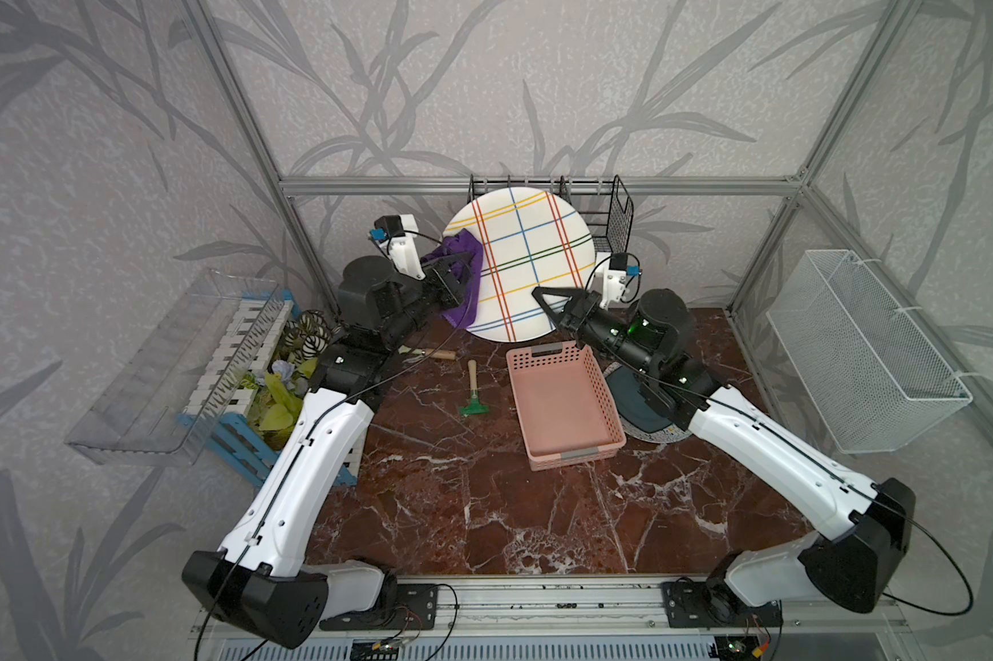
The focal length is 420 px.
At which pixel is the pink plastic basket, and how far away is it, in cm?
(564, 403), 100.2 cm
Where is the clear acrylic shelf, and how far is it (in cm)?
(178, 377), 70.9 cm
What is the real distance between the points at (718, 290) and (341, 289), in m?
1.106
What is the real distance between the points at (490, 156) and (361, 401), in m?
0.679
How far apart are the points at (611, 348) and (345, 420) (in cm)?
34.4
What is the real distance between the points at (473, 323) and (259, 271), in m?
0.596
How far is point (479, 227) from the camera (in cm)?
67.6
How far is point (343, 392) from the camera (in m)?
0.460
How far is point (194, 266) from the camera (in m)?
0.741
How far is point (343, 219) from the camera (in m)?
1.043
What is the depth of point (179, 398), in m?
0.711
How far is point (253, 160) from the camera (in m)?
0.890
